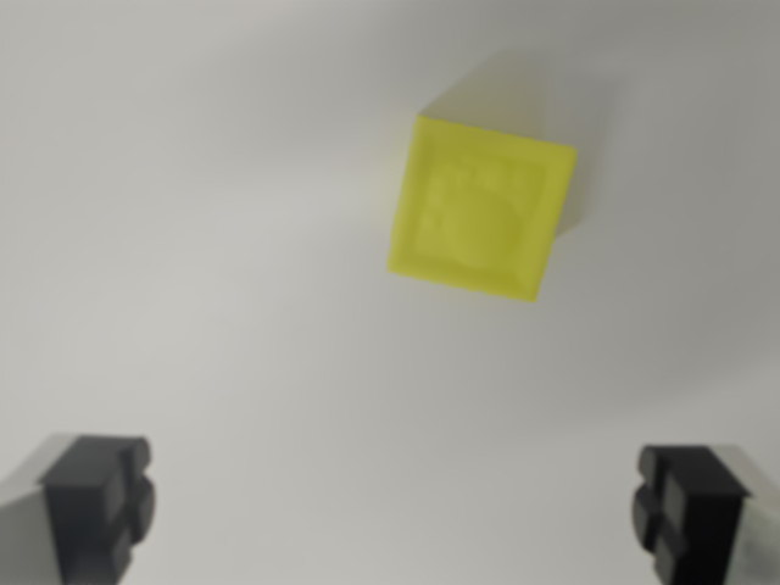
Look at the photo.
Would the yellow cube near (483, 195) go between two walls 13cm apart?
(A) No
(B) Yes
(B)
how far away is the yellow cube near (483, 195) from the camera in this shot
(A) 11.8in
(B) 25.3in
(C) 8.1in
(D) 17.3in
(C)
